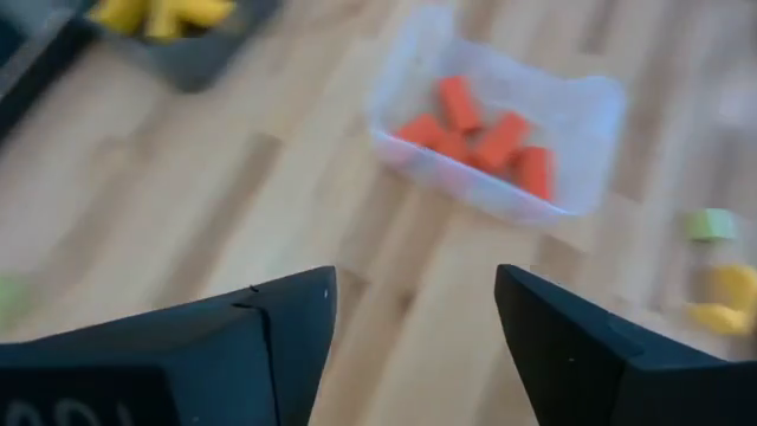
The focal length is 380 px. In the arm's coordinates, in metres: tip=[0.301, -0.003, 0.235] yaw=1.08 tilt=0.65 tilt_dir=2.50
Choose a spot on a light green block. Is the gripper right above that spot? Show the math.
Light green block: at (711, 224)
Spot straight below the gripper: (365, 316)
Error right in the image ≈ 0.349 m
Error up in the image ≈ 0.089 m
Image right, in the arm's axes = (cos(yaw), sin(yaw)) = (cos(1.08), sin(1.08)) = (0.471, 0.882)
Image up, in the arm's axes = (-sin(yaw), cos(yaw)) = (-0.882, 0.471)
Move = error right × image right + error up × image up = 0.349 × (0.471, 0.882) + 0.089 × (-0.882, 0.471) = (0.086, 0.350) m
Goal = tip + move = (0.301, -0.003) + (0.086, 0.350) = (0.387, 0.347) m
Length of the move = √(0.086² + 0.350²) = 0.360 m
Lined up (within 0.02 m)? 0.360 ≥ 0.02, so no
